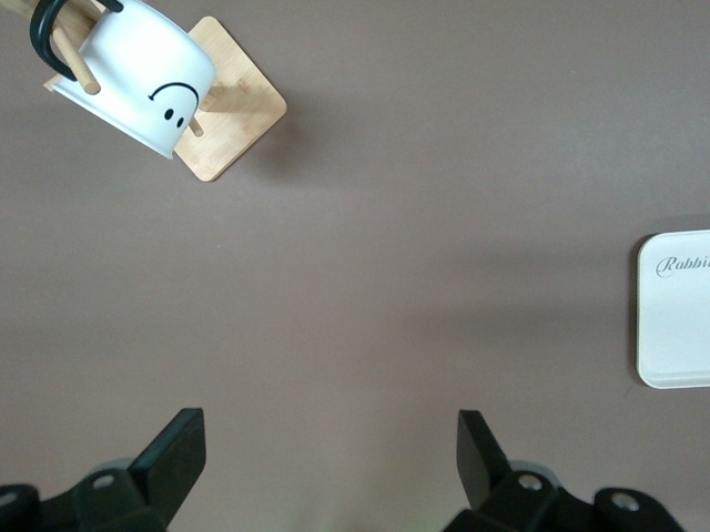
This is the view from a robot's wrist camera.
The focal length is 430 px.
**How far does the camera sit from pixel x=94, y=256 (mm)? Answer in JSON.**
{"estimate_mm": 626}

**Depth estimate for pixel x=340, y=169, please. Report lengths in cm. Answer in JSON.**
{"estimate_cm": 59.0}

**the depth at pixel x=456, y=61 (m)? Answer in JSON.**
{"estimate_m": 0.562}

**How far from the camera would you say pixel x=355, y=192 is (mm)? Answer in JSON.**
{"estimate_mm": 594}

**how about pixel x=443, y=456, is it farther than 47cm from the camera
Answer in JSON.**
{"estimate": true}

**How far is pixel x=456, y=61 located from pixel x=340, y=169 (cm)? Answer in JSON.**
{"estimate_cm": 20.7}

